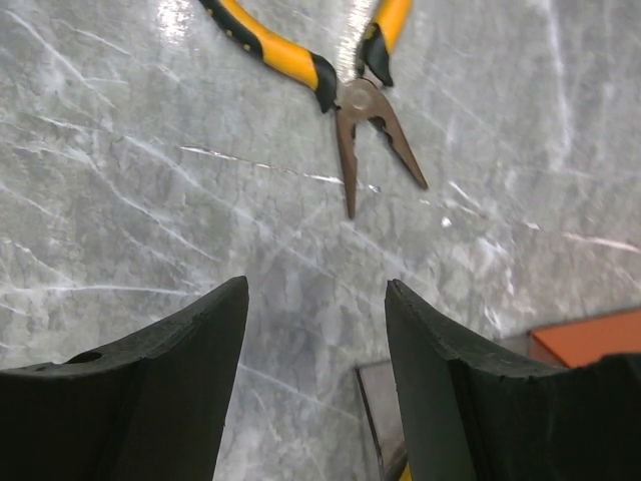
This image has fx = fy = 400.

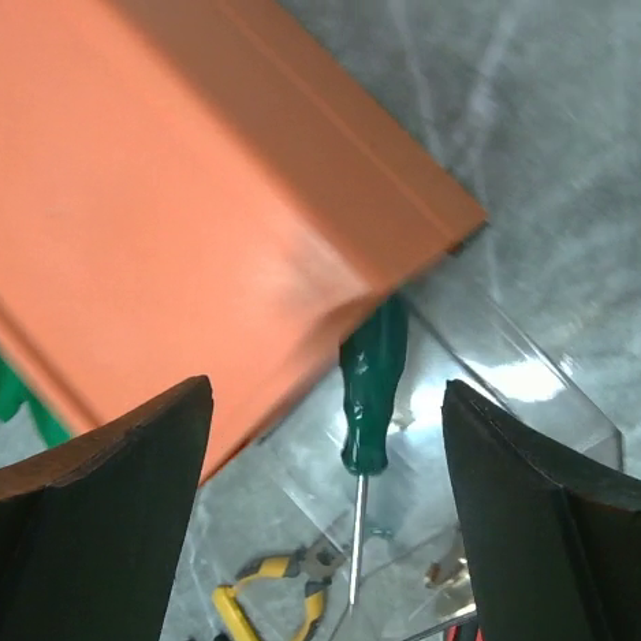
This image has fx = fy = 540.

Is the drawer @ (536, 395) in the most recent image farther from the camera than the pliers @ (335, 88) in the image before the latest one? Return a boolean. True
